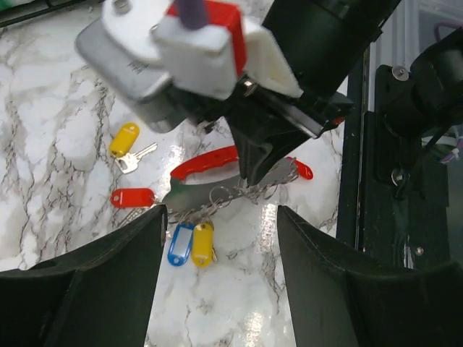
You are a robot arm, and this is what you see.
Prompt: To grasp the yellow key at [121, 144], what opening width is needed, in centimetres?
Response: 2.3

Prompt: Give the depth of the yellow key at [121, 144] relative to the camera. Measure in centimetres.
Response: 33.3

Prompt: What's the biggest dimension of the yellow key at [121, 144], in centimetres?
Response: 4.8

